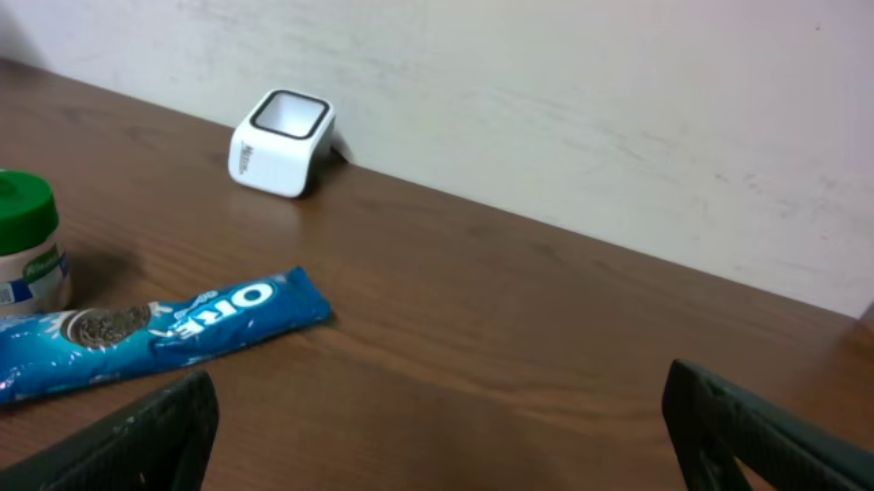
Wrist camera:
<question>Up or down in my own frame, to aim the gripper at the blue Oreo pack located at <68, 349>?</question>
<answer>Down</answer>
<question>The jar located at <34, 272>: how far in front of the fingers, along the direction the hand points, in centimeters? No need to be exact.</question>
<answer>~15 centimeters</answer>
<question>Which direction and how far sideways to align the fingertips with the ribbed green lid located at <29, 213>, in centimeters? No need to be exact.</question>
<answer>Left 23 centimeters</answer>
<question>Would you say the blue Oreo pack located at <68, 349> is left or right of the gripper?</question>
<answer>Left</answer>
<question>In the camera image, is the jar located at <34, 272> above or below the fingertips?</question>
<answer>Above</answer>
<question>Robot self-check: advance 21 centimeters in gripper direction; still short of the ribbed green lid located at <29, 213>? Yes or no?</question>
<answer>No</answer>
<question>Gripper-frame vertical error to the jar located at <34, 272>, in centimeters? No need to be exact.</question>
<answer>Down 5 centimeters</answer>
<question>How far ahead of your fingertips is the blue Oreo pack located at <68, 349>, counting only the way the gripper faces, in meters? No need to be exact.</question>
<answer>~0.12 meters</answer>
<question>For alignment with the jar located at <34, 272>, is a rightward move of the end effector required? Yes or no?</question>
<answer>No</answer>
